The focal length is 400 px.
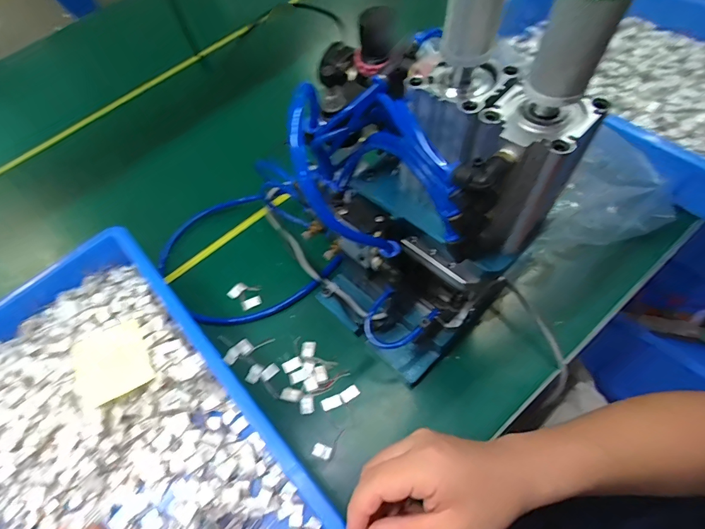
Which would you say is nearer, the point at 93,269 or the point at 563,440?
the point at 563,440

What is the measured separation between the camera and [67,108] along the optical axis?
0.876 m

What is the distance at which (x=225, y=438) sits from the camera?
15.76 inches

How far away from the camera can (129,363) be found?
39.2 cm

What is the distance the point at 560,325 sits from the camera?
0.460 m

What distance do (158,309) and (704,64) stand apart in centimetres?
83.1

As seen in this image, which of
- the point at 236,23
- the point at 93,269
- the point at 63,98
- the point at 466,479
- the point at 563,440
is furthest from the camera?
the point at 236,23

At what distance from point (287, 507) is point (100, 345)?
25.4 centimetres

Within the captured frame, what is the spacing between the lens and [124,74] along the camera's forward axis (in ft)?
2.842

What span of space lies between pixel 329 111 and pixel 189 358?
0.290 m

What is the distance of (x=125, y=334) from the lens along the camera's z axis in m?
0.411

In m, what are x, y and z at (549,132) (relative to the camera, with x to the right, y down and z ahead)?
(0.105, -0.072, 0.230)

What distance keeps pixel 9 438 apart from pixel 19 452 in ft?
0.060

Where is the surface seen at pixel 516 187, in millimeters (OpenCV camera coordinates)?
(96, -46, 251)

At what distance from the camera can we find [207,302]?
0.487 m

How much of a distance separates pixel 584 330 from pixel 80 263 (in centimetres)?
59.1

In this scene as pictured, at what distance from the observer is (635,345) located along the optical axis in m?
0.754

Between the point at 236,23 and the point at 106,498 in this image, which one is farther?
the point at 236,23

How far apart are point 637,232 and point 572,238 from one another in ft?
0.261

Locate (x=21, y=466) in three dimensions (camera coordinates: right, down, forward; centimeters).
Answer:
(-33.9, 20.7, 36.8)

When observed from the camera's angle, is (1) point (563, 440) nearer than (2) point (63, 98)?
Yes

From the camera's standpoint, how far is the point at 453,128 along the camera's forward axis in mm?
258

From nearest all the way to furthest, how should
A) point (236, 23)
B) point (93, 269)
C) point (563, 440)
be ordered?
point (563, 440) < point (93, 269) < point (236, 23)
